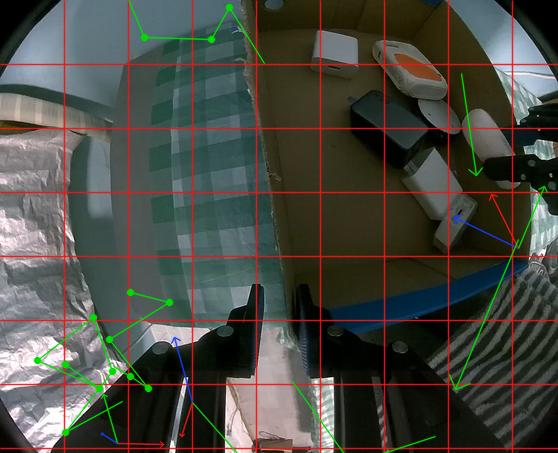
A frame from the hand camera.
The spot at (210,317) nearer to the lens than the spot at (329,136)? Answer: No
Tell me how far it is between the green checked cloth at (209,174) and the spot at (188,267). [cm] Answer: 10.1 centimetres
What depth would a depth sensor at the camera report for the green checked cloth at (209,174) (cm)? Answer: 20.5 centimetres
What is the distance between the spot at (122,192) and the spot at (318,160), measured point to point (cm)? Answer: 23.2 centimetres
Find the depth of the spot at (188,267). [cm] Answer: 21.8 centimetres
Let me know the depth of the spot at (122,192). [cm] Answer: 21.3 centimetres
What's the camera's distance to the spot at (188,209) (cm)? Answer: 21.1 centimetres
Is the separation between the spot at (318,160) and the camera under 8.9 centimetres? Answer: No
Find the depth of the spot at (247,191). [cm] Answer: 20.6 centimetres
